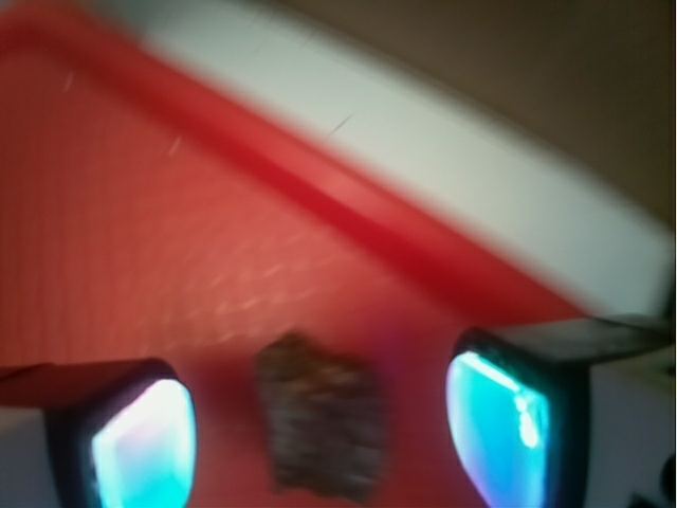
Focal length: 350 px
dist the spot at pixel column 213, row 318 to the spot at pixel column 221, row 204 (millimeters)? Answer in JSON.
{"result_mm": 33}
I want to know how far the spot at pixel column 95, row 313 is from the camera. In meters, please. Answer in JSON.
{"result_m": 0.098}
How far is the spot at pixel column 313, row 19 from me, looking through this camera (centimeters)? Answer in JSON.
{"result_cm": 11.0}
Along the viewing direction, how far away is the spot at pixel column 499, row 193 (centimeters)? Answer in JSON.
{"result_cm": 9.8}
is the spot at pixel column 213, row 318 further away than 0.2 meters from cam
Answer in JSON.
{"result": false}
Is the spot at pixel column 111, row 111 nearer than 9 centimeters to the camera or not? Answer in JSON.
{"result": false}
